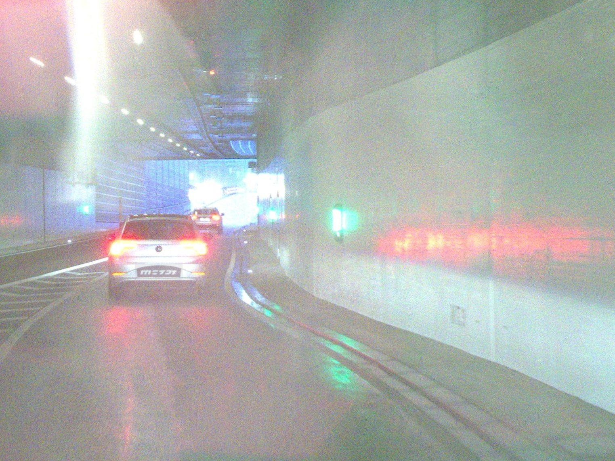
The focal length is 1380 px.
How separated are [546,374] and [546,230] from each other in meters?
1.21

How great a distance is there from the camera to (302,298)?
931 inches

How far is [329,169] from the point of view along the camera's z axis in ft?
74.0

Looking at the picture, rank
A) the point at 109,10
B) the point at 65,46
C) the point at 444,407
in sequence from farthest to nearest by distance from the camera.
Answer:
the point at 65,46 > the point at 109,10 > the point at 444,407

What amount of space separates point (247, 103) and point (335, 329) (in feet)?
98.4

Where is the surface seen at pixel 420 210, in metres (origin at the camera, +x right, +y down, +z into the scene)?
(1.34, -0.23, 16.52)

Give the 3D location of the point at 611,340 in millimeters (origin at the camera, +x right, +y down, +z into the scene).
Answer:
(2194, 787, 9971)

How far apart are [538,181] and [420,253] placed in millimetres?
5010

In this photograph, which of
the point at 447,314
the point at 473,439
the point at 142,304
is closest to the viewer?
the point at 473,439

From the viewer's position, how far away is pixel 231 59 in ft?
112

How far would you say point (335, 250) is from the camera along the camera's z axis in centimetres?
2223

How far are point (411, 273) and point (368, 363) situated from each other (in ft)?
9.45

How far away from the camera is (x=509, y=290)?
1287 centimetres

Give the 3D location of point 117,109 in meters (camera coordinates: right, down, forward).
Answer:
(-6.48, -4.11, 47.20)

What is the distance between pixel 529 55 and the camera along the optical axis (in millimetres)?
12043

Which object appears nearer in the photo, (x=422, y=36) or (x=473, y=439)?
(x=473, y=439)

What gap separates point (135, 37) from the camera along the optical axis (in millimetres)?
27757

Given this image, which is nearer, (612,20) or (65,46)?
(612,20)

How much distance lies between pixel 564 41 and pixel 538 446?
3.55 m

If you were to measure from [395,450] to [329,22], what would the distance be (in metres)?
14.0

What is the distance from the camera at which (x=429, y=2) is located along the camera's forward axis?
15783 mm

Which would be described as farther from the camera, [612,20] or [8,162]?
[8,162]

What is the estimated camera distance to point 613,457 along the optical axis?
335 inches
